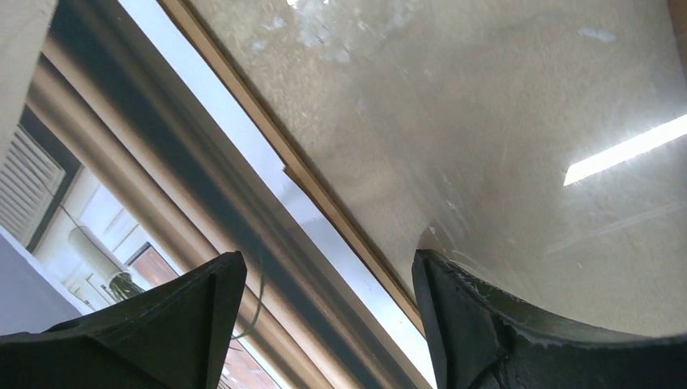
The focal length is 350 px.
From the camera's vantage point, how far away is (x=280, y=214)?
165 mm

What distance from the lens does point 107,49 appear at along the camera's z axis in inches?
6.28

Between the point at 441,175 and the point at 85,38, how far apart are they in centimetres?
17.5

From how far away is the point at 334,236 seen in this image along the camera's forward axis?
159 millimetres

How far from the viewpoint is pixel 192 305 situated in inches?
3.86

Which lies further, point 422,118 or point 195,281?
point 422,118

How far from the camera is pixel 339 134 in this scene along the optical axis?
0.458ft

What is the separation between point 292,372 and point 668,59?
0.236 metres

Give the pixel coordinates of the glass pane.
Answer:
(503,121)

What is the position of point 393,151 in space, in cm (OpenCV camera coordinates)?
(1.7, -1.8, 13.4)

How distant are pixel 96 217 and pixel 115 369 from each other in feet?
0.680

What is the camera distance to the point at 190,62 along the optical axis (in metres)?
0.145

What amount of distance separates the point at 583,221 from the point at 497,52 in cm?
6.5

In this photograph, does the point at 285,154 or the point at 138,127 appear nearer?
the point at 285,154

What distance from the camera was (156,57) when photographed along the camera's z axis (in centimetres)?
15.1

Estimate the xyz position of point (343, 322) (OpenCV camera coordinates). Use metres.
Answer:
(-0.003, 0.066, 0.184)

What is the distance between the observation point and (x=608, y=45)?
9.6 centimetres
